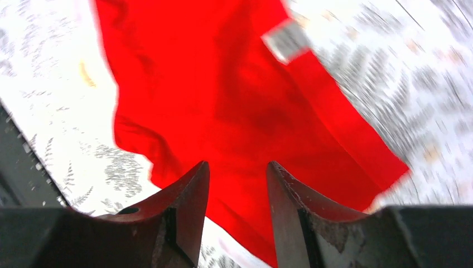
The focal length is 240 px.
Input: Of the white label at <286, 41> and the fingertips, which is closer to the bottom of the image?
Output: The fingertips are closer to the bottom edge than the white label at <286, 41>.
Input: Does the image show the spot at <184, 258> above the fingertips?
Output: No.
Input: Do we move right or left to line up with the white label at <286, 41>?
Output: Looks like right.
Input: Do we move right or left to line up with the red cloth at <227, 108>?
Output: Looks like left.
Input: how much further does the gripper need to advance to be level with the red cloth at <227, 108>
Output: 0.094 metres.
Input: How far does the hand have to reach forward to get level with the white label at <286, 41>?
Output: The white label at <286, 41> is 0.148 metres ahead.
